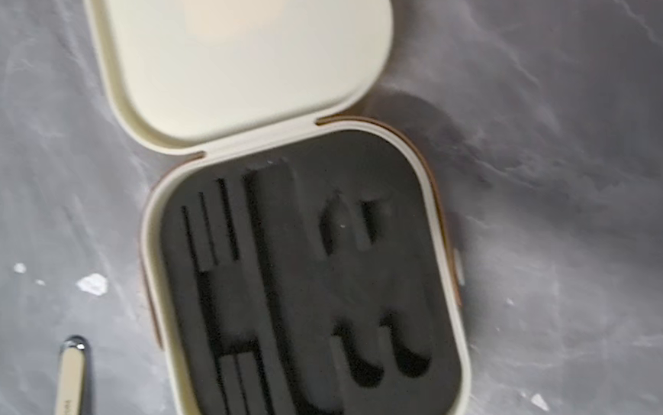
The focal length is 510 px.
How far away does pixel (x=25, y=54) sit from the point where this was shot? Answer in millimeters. about 208 millimeters
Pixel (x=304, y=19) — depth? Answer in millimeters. about 172 millimeters
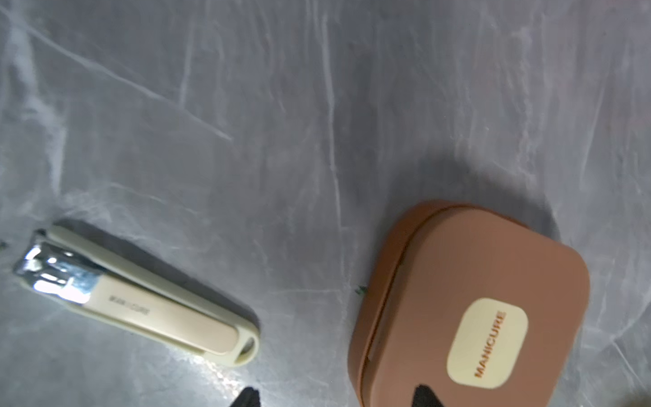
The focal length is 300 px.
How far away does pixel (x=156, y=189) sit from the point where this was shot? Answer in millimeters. about 123 millimeters
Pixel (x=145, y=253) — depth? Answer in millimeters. about 124 millimeters
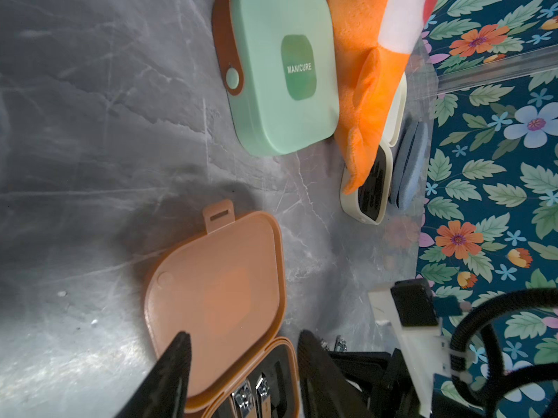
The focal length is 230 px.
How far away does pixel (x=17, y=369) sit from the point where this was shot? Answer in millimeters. about 88 millimeters
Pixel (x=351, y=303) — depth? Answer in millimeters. about 350 millimeters
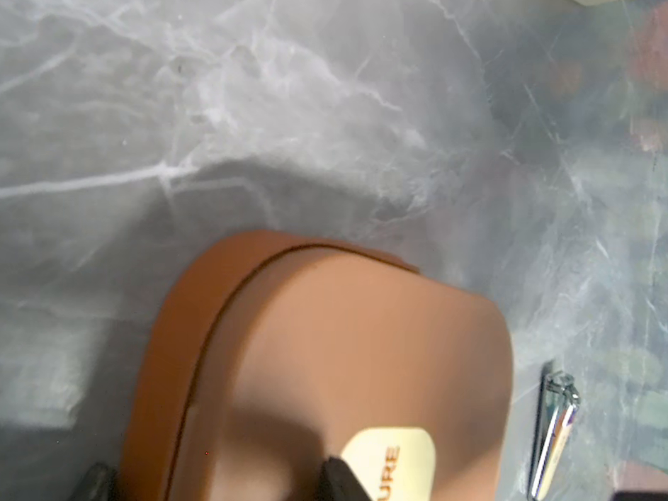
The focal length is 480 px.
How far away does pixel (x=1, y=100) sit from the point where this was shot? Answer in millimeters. about 60 millimeters
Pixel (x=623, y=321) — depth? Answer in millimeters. about 272 millimeters
